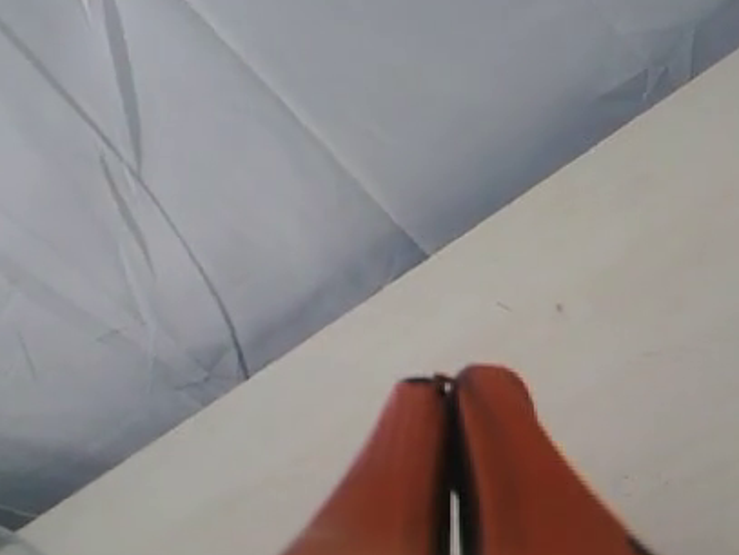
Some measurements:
Compute the norm of the vector from the surface at <98, 467> to the surface at <57, 64>. Answer in a sentence.
Taking depth into account, the surface at <98, 467> and the surface at <57, 64> are 43.1 cm apart.

Compute the norm of the vector from the surface at <729, 86> to the surface at <445, 365>. Answer in a sentence.
Taking depth into account, the surface at <729, 86> and the surface at <445, 365> are 28.1 cm apart.

Compute the norm of the vector from the surface at <681, 13> to the surface at <698, 15>. Answer in a sentence.
Taking depth into account, the surface at <681, 13> and the surface at <698, 15> are 1.3 cm apart.

What's the depth of the surface at <35, 459> in this frame? Answer in a sentence.
The surface at <35, 459> has a depth from the camera of 95.5 cm.

Farther one, the surface at <57, 64> or the surface at <729, 86>? Answer in a sentence.
Of the two, the surface at <57, 64> and the surface at <729, 86>, the farther is the surface at <57, 64>.

Say the depth of the surface at <681, 13>. Tell me briefly.
The surface at <681, 13> is at a depth of 66.9 cm.

Which is further off, the surface at <445, 365> or the surface at <98, 467>? Answer in a sentence.
Of the surface at <445, 365> and the surface at <98, 467>, the one with the larger depth is the surface at <98, 467>.

